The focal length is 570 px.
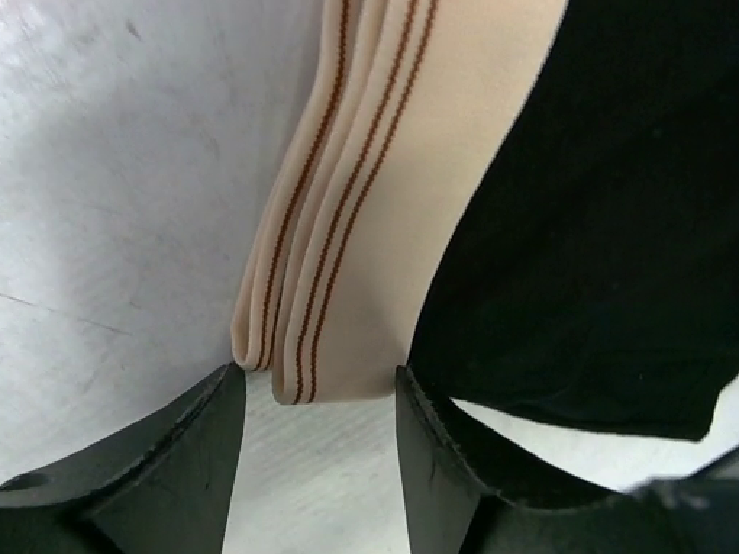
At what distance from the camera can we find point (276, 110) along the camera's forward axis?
0.122 m

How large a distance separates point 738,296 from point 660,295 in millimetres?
36

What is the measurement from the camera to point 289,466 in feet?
0.562

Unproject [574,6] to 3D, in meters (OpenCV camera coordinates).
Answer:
(0.047, -0.061, 0.135)

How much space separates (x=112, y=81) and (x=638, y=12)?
0.120m

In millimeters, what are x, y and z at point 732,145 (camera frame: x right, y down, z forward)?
(105, -38, 172)

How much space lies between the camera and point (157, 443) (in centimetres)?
8.7

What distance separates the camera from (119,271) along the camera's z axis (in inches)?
4.91

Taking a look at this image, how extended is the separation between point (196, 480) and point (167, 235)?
55 mm

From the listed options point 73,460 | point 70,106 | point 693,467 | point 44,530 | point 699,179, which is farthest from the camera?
point 693,467

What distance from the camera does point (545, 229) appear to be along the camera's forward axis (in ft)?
0.532

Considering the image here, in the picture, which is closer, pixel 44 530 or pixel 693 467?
pixel 44 530

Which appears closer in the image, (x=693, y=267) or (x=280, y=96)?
(x=280, y=96)

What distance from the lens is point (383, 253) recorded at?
0.137 metres

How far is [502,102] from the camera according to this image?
0.126m

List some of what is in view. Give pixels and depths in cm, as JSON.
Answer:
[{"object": "tan waistband", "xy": [365, 215], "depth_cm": 13.0}]

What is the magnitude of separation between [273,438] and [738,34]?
0.165m

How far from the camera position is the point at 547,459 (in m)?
0.220
